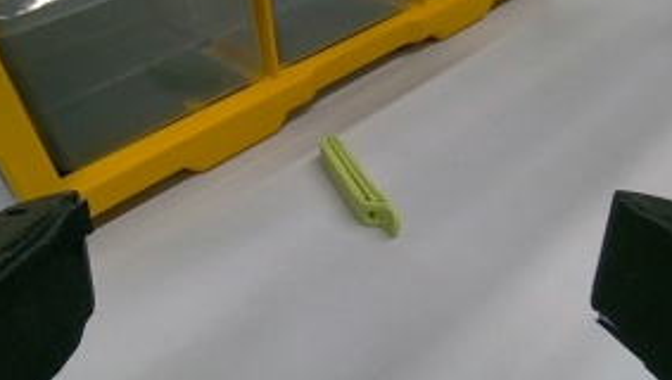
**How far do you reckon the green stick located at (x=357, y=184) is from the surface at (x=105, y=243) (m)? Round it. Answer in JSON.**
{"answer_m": 0.11}

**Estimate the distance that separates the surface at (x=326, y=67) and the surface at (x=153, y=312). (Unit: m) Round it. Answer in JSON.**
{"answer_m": 0.16}

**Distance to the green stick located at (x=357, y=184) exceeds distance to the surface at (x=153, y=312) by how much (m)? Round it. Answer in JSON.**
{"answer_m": 0.04}

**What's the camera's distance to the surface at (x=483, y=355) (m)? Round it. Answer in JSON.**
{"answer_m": 0.17}

